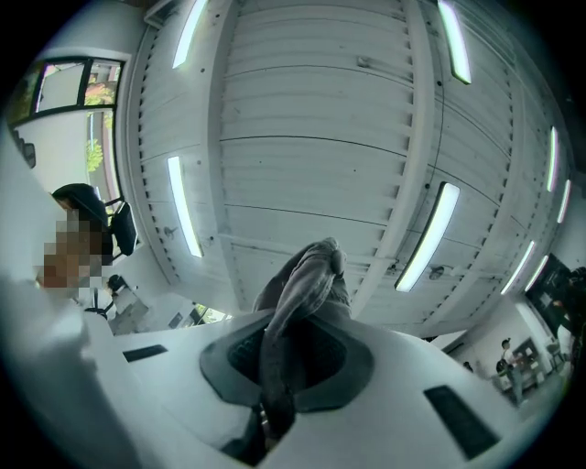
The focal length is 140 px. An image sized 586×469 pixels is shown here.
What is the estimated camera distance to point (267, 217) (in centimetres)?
156.9

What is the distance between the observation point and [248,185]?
1.428 metres

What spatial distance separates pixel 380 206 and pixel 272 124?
4.377 feet

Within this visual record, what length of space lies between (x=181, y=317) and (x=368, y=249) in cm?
481.7

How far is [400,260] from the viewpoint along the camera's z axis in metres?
1.488

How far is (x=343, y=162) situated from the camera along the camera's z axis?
115.6cm

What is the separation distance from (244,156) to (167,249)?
2706 millimetres

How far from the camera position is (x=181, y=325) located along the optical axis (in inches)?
114.76

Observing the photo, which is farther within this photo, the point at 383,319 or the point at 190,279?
the point at 190,279

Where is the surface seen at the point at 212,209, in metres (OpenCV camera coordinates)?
(-0.890, -0.294, 1.394)

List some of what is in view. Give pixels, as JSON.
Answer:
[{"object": "fabric", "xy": [307, 284]}]

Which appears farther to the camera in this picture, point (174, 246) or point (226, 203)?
point (174, 246)

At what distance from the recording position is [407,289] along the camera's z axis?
122.8 centimetres

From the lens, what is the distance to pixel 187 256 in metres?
2.261

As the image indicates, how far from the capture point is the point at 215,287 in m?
2.482

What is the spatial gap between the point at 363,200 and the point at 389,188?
286 mm

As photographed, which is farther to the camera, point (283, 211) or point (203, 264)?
point (203, 264)

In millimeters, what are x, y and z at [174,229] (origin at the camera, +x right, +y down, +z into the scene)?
(-2012, -109, 1923)
